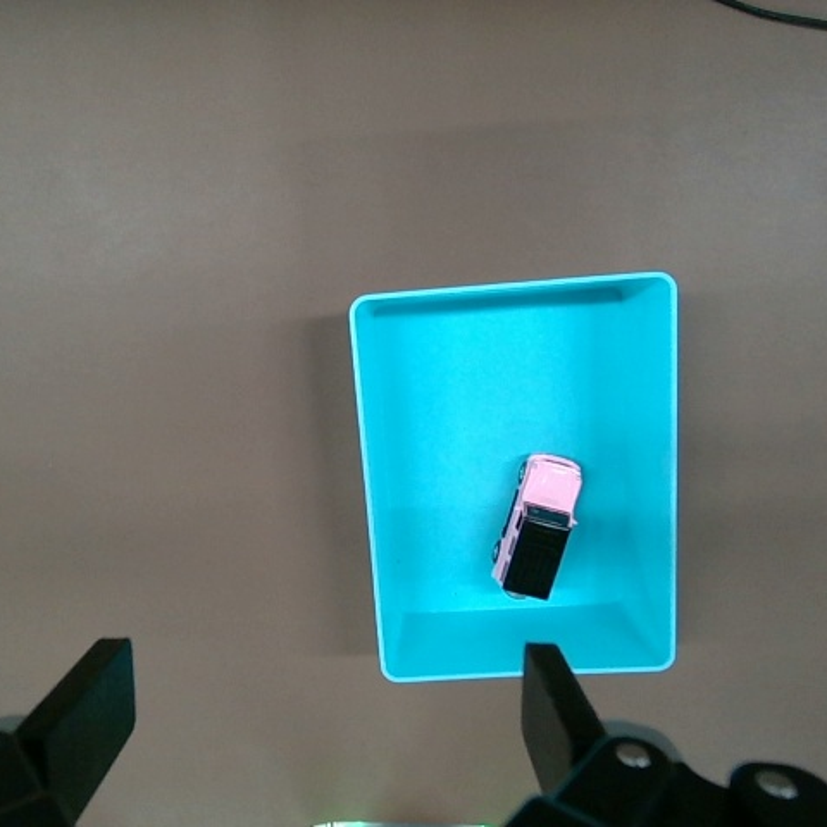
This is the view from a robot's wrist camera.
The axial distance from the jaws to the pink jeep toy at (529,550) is 39.6 cm.
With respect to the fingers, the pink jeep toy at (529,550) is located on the right.
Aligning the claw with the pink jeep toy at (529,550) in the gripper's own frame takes 14.5 cm to the right and 10.2 cm down.
